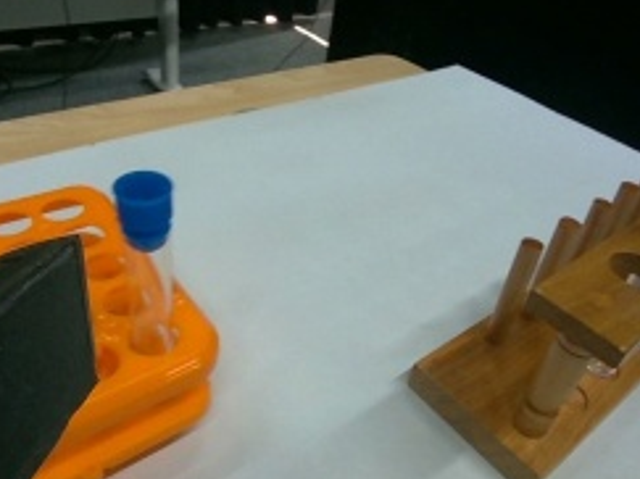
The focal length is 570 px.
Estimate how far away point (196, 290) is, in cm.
29.4
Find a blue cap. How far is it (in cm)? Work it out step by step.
Location: (143, 188)
Edges: (143, 172), (143, 251)
Span in pixels = 251 - 172 = 79 px
Actual span ~ 2.3 cm
Depth = focal length * actual span / span in pixels = 570 * 2.3 / 79 = 16.6 cm
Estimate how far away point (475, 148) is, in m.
0.465
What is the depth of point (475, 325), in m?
0.278
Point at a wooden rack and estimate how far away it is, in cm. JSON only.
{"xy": [578, 375], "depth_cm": 20.8}
